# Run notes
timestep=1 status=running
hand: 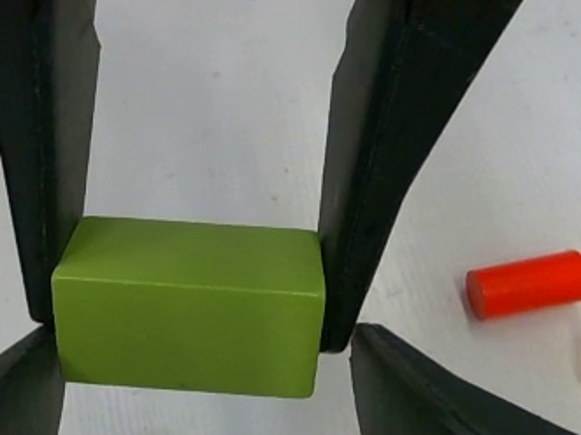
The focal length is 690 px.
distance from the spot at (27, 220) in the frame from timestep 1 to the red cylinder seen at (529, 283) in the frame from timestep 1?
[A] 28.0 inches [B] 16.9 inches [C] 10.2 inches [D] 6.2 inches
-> C
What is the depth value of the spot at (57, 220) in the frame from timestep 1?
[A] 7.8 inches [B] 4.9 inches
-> B
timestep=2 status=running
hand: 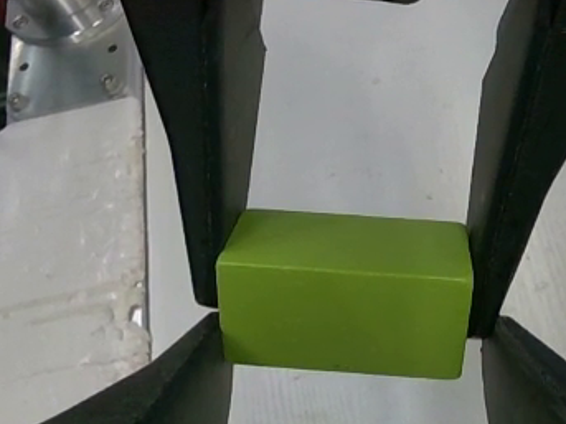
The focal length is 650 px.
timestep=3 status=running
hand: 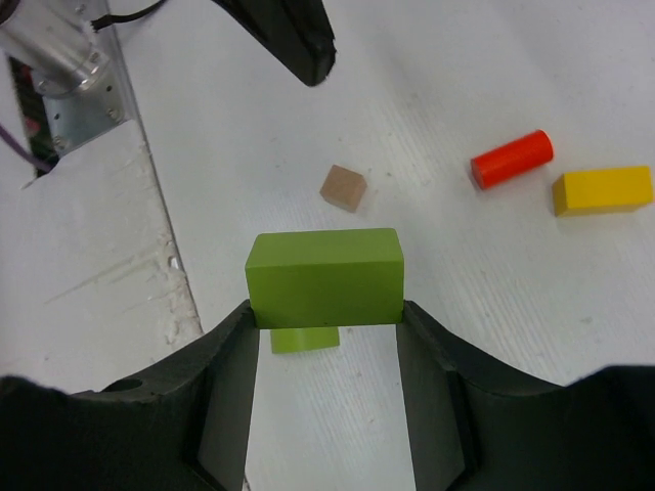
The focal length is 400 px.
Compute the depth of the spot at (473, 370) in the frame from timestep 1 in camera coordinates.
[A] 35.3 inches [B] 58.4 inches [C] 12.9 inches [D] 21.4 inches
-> C
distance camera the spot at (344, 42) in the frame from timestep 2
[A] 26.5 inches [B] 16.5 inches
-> B
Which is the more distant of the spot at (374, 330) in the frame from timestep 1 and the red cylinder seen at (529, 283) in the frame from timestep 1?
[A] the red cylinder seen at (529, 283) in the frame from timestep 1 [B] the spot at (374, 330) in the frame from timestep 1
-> A
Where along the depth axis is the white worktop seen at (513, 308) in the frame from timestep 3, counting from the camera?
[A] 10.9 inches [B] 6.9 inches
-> A
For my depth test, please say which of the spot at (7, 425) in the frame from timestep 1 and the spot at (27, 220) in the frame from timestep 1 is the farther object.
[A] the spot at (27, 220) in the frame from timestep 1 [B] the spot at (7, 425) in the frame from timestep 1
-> A
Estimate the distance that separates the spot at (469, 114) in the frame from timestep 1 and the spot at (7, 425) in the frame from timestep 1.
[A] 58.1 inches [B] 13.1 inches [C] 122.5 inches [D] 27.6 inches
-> B
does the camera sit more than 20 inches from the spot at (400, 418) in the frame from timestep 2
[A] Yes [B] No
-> B
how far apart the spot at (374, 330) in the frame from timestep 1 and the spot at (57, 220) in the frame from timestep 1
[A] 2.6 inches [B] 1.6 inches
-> A
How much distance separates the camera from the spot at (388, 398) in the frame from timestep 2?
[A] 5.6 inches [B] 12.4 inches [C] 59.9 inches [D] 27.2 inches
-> B
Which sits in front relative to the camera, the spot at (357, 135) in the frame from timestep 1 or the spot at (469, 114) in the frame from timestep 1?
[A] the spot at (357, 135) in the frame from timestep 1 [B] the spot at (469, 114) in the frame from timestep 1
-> A
